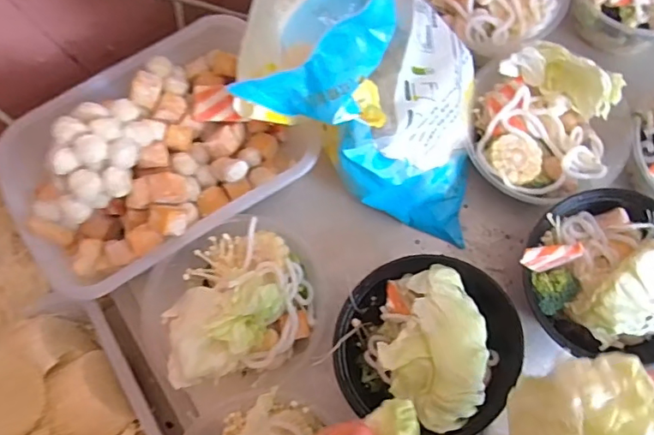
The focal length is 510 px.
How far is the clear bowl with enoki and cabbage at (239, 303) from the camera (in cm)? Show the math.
Endpoints: (141, 305), (314, 305)
Real size ≈ 16.8 cm
Size in pixels = 314 - 141 = 173 px
Depth = focal length · real size / size in pixels = 510 · 16.8 / 173 = 49.5 cm
